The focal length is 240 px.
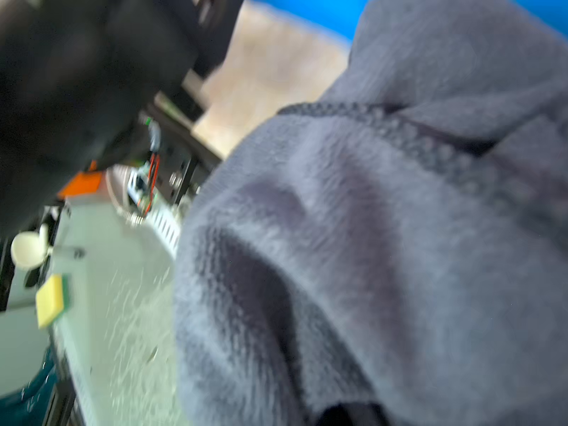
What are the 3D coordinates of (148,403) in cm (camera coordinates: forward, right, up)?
(33.0, -17.7, -23.4)

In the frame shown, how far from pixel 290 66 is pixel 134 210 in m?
0.307

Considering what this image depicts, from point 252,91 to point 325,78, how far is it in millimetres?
84

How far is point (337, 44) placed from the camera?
188 millimetres

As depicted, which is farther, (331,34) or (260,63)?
(260,63)

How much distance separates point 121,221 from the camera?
0.405 meters

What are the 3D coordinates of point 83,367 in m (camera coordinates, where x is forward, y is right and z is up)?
(0.476, -0.378, -0.273)

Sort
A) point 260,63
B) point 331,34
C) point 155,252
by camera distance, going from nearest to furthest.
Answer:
1. point 331,34
2. point 260,63
3. point 155,252

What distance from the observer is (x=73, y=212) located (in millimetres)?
561

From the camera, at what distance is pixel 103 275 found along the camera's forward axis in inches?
17.38

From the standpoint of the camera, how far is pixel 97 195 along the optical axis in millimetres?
477

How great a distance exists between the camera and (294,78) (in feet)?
0.699

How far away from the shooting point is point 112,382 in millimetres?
399

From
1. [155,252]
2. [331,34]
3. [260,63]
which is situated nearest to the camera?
[331,34]

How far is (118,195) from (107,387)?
29.3cm

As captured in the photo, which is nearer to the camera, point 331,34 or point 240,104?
point 331,34

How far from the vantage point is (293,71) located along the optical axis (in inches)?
8.45

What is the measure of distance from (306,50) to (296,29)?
0.96 inches

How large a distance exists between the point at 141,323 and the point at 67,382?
12.74 inches

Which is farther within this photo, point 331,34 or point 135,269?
point 135,269

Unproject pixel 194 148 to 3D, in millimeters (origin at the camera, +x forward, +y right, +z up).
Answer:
(293, -109, 74)

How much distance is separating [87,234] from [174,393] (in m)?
0.373

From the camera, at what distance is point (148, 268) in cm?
34.5
